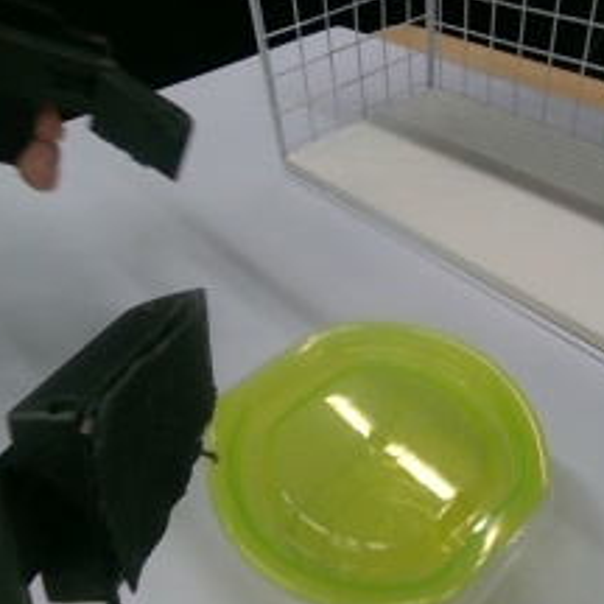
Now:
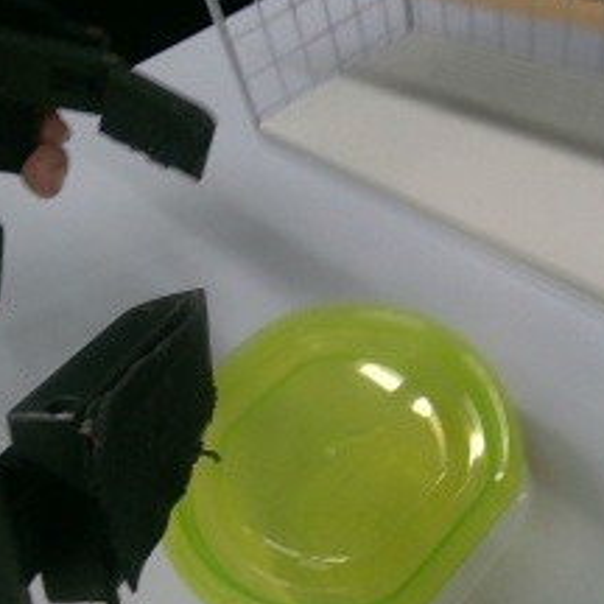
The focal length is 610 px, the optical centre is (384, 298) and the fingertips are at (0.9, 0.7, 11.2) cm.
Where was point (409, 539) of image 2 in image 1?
[441, 534]
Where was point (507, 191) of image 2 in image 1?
[517, 240]
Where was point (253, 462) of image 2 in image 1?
[297, 453]
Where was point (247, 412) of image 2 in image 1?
[293, 408]
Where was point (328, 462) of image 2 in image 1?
[367, 459]
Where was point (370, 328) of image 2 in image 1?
[408, 345]
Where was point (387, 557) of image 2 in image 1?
[420, 548]
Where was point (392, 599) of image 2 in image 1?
[427, 583]
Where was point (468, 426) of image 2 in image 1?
[496, 439]
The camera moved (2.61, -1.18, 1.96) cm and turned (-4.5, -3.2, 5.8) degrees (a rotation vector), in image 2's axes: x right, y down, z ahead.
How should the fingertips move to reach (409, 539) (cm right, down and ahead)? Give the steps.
Match in image 1: (441, 534)
Lens distortion: small
Without the rotation = (441, 534) rotated by (4.5, 3.2, -5.8) degrees = (494, 474)
Disparity in x = 494 - 409 = 85 px
Pixels from centre = 494 - 384 = 110 px
Depth = (focal length * move right - pixels from centre * move ahead) / disparity = (610 * 2.61 - 110 * 1.96) / 85 = (1592.1 - 215.6) / 85 = 1376.5 / 85 = 16.2 cm
Right of the camera = (x - centre x) * depth / focal length = (409 - 384) * 16.2 / 610 = 0.7 cm
Down from the camera = (y - centre y) * depth / focal length = (539 - 298) * 16.2 / 610 = 6.4 cm
From the fingertips = (right, down, depth) - fingertips = (0.7, 6.4, 16.2) - (0.9, 0.7, 11.2) = (-0.2, 5.7, 5.0) cm
Between the fingers? no
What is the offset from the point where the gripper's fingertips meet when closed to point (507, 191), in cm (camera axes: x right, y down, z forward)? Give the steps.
Match in image 1: (517, 240)
Lens distortion: small
Without the rotation = (517, 240) rotated by (4.5, 3.2, -5.8) degrees = (546, 175)
Disparity in x = 546 - 507 = 39 px
Pixels from centre = 546 - 384 = 162 px
Depth = (focal length * move right - pixels from centre * move ahead) / disparity = (610 * 2.61 - 162 * 1.96) / 39 = (1592.1 - 317.52) / 39 = 1274.58 / 39 = 32.7 cm
Right of the camera = (x - centre x) * depth / focal length = (507 - 384) * 32.7 / 610 = 6.6 cm
Down from the camera = (y - centre y) * depth / focal length = (191 - 298) * 32.7 / 610 = -5.7 cm
From the fingertips = (right, down, depth) - fingertips = (6.6, -5.7, 32.7) - (0.9, 0.7, 11.2) = (5.7, -6.4, 21.5) cm
Between the fingers? no
